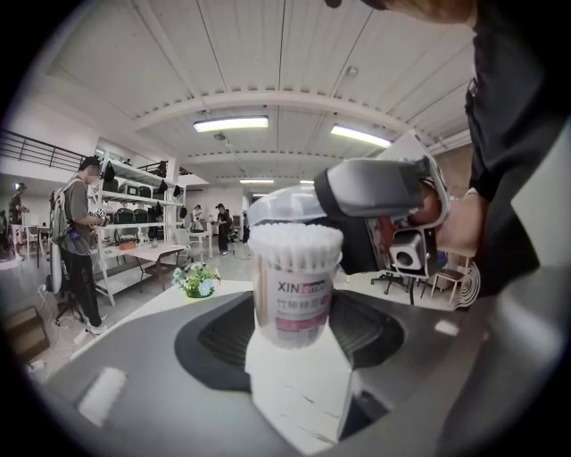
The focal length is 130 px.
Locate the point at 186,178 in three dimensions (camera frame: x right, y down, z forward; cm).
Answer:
(-403.0, -197.4, 454.3)

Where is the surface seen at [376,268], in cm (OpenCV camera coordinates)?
(10.3, 4.8, 13.1)

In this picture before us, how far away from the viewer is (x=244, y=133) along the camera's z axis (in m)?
2.378

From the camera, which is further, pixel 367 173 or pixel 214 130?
pixel 214 130

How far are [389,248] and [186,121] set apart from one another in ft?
10.378

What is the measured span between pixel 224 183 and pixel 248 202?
119.3 centimetres

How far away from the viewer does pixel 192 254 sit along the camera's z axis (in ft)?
8.031

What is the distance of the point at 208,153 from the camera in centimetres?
310.7

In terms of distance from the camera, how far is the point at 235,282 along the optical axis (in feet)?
2.203

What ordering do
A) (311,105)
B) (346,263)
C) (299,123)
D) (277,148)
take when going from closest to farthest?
(346,263) < (311,105) < (299,123) < (277,148)

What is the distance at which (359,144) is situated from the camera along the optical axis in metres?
2.562

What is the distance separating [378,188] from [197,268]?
536mm

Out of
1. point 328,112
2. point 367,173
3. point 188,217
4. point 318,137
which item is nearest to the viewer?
point 367,173

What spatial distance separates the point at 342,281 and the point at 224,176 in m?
5.151

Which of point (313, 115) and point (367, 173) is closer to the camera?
point (367, 173)

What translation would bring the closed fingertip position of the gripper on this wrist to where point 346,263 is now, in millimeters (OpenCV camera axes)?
(59, -12, 28)

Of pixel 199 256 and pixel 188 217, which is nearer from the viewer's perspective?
pixel 199 256

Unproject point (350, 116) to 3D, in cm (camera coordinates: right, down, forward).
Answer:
(108.0, -185.4, 174.3)

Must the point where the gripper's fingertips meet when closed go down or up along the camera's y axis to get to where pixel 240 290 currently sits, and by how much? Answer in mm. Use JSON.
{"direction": "down", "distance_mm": 255}

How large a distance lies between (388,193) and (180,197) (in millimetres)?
3802

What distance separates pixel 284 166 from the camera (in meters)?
4.102

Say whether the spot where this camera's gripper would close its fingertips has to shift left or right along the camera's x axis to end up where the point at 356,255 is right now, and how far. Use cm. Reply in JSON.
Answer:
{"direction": "right", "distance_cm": 6.9}

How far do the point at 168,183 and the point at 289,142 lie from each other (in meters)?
2.779

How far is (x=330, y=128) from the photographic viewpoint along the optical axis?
2176mm

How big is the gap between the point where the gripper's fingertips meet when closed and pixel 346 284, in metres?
2.442

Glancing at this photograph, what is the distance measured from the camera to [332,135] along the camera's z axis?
7.790 ft

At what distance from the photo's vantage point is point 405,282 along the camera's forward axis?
181.0cm
